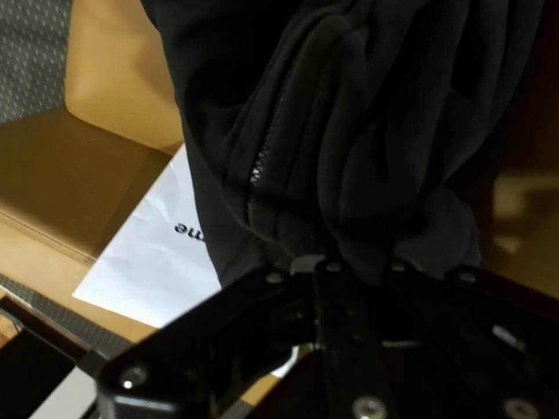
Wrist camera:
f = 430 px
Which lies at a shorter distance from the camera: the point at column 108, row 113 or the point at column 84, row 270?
the point at column 84, row 270
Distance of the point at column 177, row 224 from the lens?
50.5 cm
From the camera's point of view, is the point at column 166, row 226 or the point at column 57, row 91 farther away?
the point at column 57, row 91
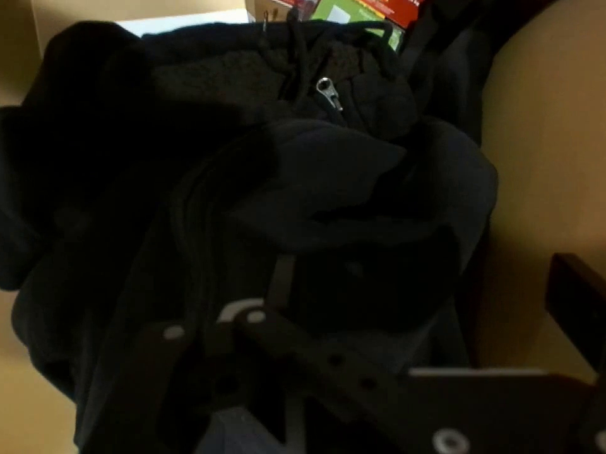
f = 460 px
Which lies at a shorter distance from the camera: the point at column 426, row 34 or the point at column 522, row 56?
the point at column 522, row 56
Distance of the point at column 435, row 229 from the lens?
22.7 cm
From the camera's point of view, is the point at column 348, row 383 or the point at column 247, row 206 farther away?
the point at column 247, row 206
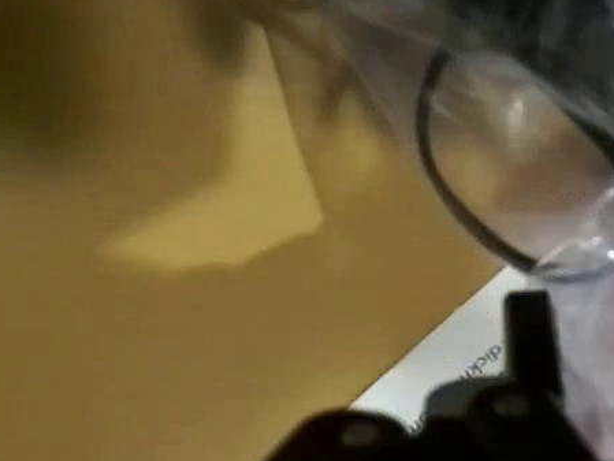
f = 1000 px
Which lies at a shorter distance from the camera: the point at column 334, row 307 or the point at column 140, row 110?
the point at column 140, row 110
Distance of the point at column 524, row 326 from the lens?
14.6 cm
